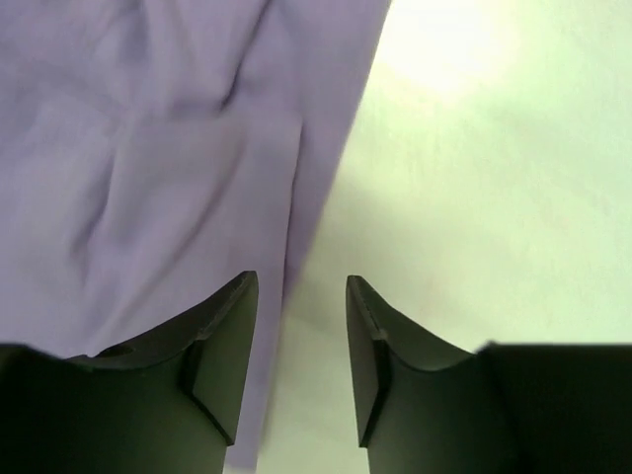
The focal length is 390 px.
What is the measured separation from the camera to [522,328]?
0.783 ft

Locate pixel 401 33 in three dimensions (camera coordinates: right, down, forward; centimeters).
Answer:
(4.4, -10.9, 20.0)

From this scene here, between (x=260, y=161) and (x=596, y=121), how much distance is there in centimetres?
18.4

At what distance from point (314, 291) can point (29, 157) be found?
0.19 meters

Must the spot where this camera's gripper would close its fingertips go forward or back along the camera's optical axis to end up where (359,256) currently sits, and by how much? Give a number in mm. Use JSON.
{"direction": "forward", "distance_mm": 84}

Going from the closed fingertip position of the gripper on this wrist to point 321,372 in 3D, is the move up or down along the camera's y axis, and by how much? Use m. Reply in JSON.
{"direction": "down", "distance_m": 0.070}

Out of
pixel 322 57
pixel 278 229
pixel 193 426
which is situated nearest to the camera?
pixel 193 426

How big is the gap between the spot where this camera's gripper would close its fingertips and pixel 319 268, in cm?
8.9

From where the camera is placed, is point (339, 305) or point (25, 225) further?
point (25, 225)

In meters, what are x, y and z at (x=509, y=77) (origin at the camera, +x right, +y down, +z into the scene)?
(0.102, -0.087, 0.202)

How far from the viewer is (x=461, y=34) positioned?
198 mm

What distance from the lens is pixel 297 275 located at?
0.24 metres

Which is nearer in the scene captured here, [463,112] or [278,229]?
[463,112]

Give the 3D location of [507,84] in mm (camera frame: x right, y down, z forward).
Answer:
(101, -84, 203)

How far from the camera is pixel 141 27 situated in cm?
20.8

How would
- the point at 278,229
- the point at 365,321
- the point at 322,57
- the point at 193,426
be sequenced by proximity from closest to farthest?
the point at 193,426
the point at 365,321
the point at 322,57
the point at 278,229

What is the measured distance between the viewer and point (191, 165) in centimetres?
22.6

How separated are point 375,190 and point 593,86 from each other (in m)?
0.12

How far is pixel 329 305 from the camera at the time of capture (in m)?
0.24

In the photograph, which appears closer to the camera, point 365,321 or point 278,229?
point 365,321

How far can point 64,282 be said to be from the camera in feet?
0.83

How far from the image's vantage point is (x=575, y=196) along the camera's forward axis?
0.708 ft

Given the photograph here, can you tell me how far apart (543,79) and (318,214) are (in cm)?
14.0

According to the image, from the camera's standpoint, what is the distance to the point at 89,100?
0.22 meters

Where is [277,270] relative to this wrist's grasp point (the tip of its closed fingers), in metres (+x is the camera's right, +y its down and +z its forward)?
(-0.017, 0.000, 0.090)

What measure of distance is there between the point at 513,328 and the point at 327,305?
0.384 feet

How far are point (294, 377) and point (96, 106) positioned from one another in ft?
0.68
